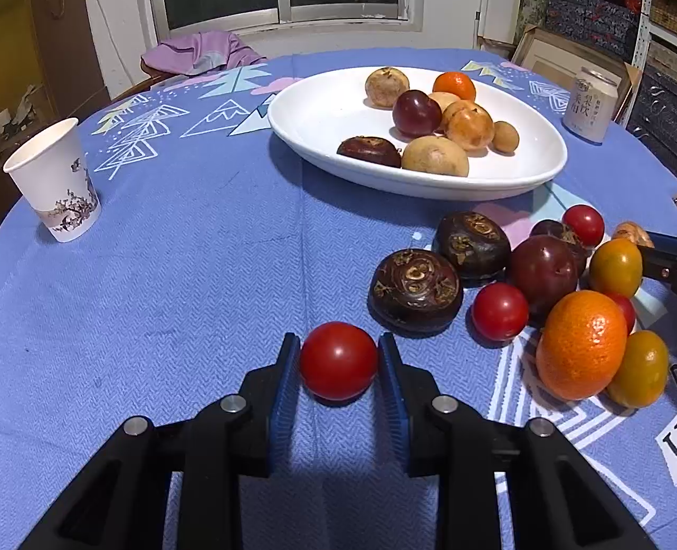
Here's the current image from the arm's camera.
Q1. Compare the depth of the surface at x=328, y=22 and the blue-clothed tabletop at x=132, y=285. Which is farther?
A1. surface at x=328, y=22

Q2. Estimate depth: the small red tomato at x=339, y=360. (in cm) Number only.
A2. 11.1

Q3. Is the surface at x=405, y=263 less than 30 cm out from the lens? Yes or no?
A3. Yes

Q4. distance from camera to the surface at x=570, y=41 in cm? Number only.
A4. 82.3

Q5. What is the depth value of the surface at x=191, y=169 in cm? Number only.
A5. 24.7

